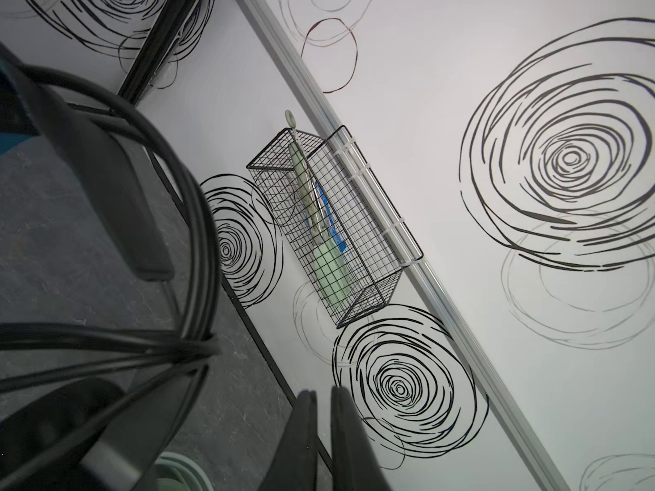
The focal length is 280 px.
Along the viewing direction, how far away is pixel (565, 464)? Approximately 19.2 in
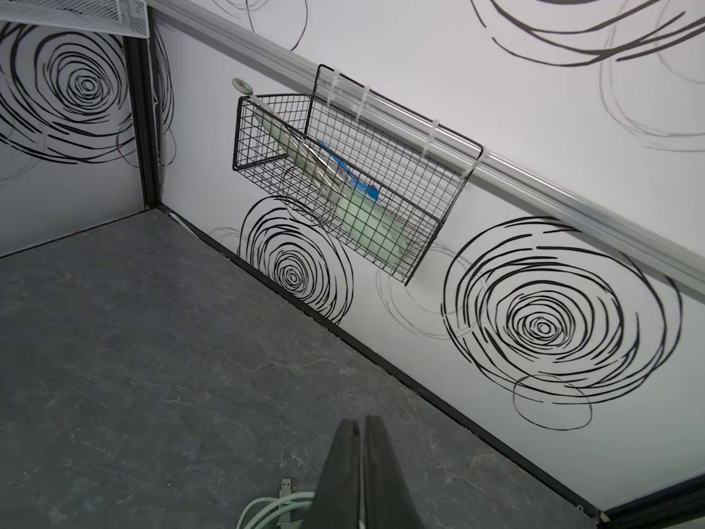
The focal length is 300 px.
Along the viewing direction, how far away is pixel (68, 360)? Approximately 17.8 in
